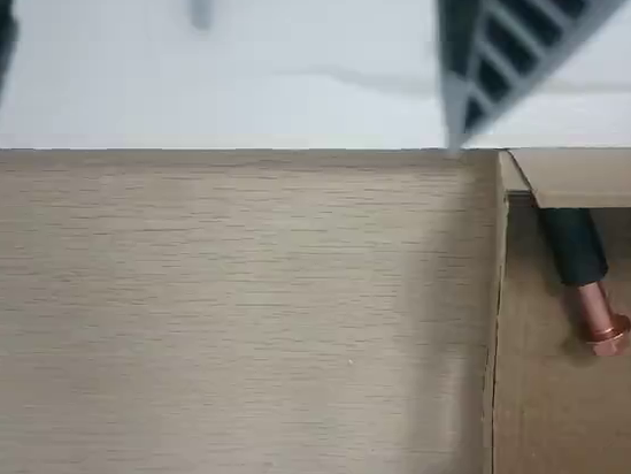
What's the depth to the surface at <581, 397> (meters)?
0.273
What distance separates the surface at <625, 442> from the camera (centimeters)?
27.1
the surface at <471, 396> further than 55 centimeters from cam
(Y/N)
N.
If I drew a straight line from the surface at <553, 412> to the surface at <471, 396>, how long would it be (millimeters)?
41
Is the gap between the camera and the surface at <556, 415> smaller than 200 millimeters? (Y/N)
N.
